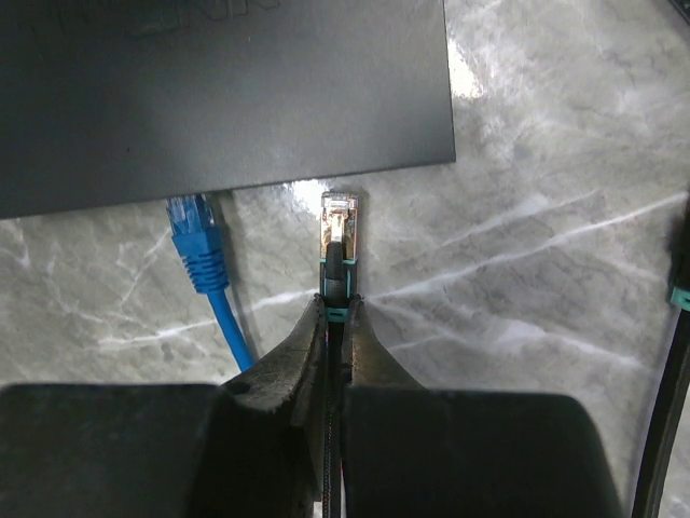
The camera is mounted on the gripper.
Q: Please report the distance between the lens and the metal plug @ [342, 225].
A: About 0.14m.
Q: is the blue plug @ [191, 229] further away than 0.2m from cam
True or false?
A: false
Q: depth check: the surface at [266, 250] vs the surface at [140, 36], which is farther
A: The surface at [266, 250] is deeper.
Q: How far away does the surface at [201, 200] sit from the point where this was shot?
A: Maybe 0.14m.
